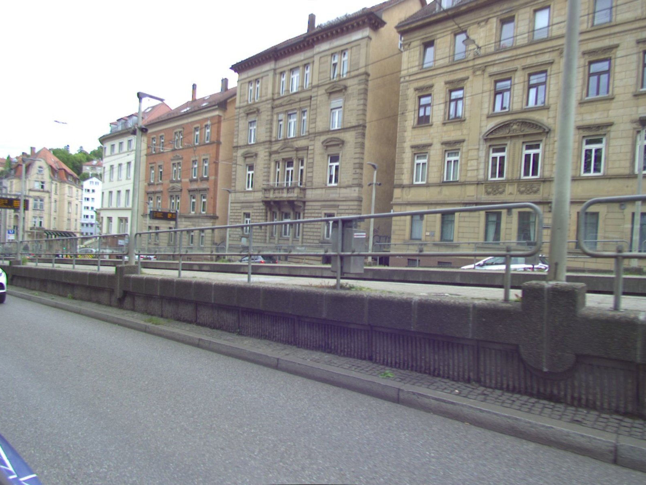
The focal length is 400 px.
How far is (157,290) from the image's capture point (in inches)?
301

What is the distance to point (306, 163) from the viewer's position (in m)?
31.2

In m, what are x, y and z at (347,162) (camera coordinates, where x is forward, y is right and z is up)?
(28.34, 1.75, 5.46)

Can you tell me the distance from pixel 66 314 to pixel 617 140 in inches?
876

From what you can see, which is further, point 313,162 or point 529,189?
point 313,162

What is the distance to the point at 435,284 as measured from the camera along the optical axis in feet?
20.0

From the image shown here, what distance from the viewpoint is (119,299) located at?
28.8 feet

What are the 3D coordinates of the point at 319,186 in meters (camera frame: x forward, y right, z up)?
(29.93, -0.24, 4.06)

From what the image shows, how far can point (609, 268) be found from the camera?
18.6 meters

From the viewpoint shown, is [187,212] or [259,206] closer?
[259,206]

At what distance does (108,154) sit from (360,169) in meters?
43.1

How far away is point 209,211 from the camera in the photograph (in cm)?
3907

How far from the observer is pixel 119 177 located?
53.2 meters

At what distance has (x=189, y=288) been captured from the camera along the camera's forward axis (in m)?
6.89

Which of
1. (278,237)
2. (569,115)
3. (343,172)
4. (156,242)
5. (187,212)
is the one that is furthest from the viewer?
(156,242)

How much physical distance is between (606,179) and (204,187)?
3258 centimetres

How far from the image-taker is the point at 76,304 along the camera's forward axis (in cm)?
976

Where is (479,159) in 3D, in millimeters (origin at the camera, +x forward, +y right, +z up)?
(22424, 8632, 4485)

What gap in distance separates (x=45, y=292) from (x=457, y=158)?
20.7 meters

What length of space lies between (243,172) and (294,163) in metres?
6.38

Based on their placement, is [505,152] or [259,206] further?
[259,206]

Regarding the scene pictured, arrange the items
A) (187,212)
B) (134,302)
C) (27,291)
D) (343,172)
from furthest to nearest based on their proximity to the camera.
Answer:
(187,212) → (343,172) → (27,291) → (134,302)

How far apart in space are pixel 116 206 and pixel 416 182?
143ft
